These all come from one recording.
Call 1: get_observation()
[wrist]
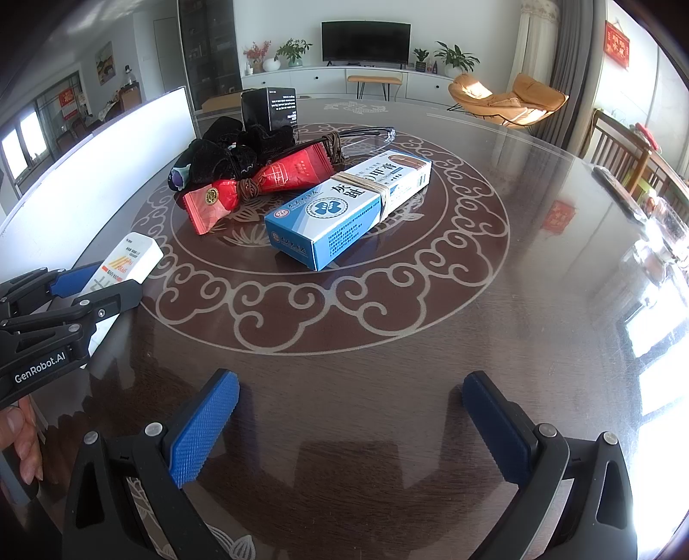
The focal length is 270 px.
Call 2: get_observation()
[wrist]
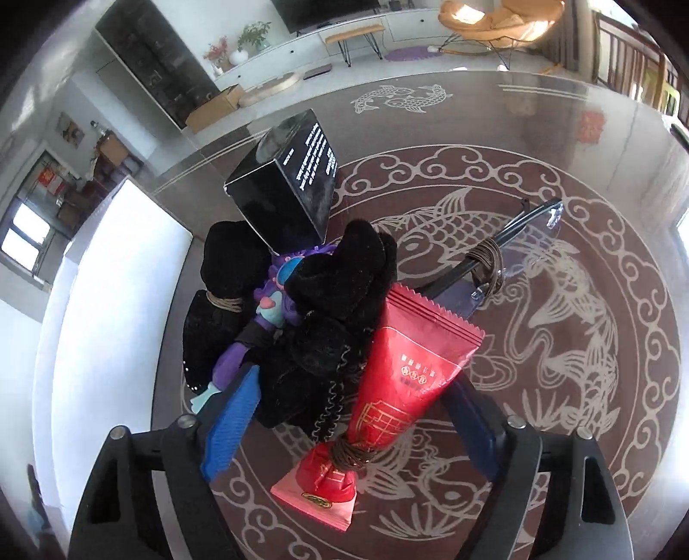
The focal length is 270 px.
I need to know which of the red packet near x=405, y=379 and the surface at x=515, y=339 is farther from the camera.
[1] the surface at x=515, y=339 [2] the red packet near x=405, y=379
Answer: [1] the surface at x=515, y=339
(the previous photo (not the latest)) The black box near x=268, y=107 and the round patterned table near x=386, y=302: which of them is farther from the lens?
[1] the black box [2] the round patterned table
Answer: [1] the black box
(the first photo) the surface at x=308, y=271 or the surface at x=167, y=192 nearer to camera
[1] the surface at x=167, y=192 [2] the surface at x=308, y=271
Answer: [2] the surface at x=308, y=271
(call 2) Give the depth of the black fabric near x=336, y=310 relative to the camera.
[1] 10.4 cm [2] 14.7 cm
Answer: [1] 10.4 cm
